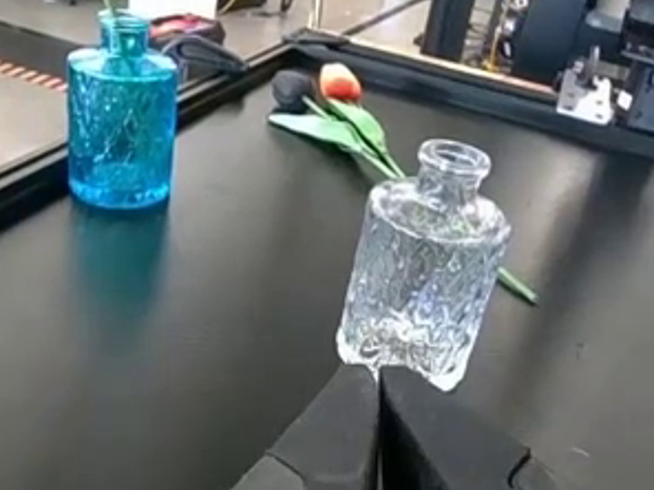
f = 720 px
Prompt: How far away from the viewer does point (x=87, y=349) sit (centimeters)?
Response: Roughly 31.8 centimeters from the viewpoint.

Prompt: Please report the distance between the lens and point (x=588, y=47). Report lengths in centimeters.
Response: 100.8 centimeters from the camera.

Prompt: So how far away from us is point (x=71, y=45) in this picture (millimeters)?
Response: It's 3468 millimeters away.

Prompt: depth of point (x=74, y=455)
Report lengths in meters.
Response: Somewhere near 0.264 meters.

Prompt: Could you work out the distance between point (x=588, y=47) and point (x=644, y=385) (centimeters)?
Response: ~75.8 centimeters

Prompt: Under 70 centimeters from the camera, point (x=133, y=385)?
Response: yes

